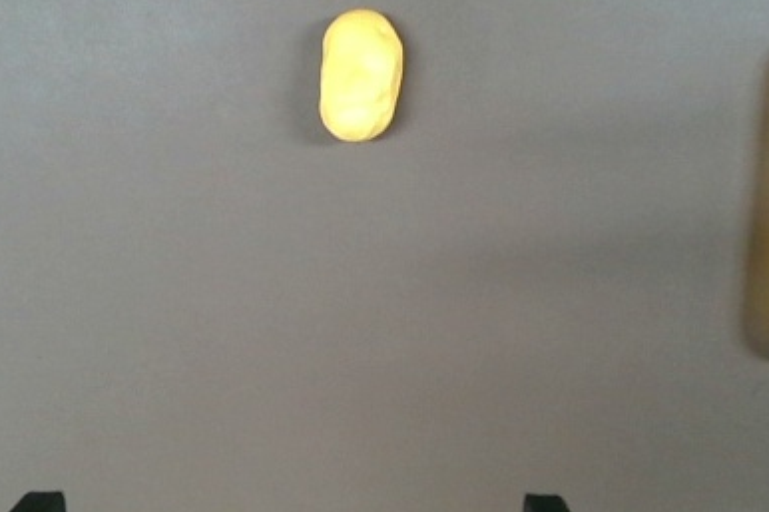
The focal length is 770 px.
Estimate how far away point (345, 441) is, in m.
0.647
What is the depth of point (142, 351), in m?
0.634
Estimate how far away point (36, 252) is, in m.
0.618
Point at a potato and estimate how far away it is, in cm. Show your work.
Position in the image: (361, 76)
Endpoints: (358, 143), (366, 8)
Span in the image = sqrt((366 - 358)^2 + (143 - 8)^2) = 135 px
True span ≈ 9.5 cm
Distance from the camera = focal length * true span / span in the image = 770 * 9.5 / 135 = 54.2 cm
